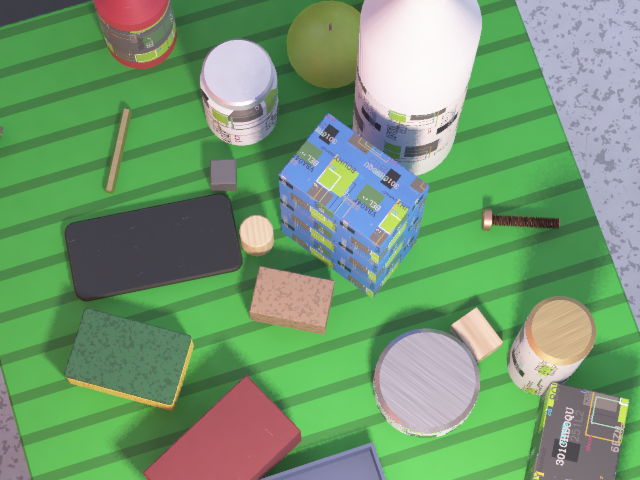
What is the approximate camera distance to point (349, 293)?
141.6 cm

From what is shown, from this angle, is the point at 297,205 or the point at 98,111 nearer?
the point at 297,205

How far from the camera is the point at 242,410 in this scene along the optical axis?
133.4 centimetres

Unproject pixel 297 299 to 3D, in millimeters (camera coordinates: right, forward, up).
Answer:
(-18, 1381, -48)

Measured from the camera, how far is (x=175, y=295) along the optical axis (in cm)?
141.5

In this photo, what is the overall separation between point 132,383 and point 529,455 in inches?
12.77

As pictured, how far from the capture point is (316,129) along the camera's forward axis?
50.53 inches

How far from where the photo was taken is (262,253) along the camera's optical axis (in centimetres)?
141.7

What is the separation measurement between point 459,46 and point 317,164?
145 millimetres

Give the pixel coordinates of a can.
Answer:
(426, 383)

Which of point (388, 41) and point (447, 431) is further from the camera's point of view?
point (447, 431)

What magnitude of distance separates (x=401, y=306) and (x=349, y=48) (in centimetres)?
21.8

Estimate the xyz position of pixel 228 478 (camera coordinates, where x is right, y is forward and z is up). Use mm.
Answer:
(-71, 1320, -185)

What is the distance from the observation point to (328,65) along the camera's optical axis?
55.47 inches

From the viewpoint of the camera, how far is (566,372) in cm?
130.2

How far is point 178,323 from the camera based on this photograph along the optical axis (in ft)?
4.62

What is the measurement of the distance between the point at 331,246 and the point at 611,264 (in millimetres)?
245

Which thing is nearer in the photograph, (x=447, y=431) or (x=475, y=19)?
(x=475, y=19)
